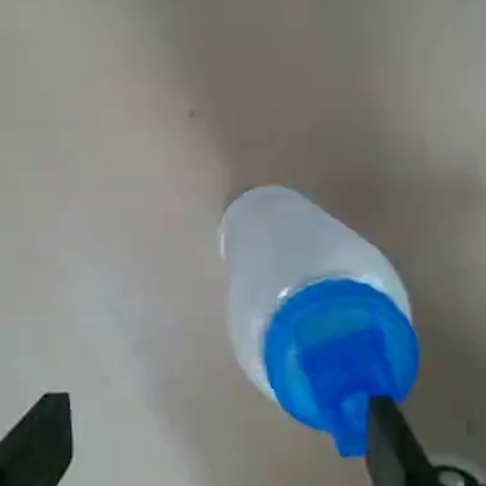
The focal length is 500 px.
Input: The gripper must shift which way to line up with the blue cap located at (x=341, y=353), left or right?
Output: Right
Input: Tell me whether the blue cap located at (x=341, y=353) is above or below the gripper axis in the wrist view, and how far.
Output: 9 mm up
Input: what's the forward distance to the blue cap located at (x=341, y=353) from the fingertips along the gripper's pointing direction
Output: 22 mm
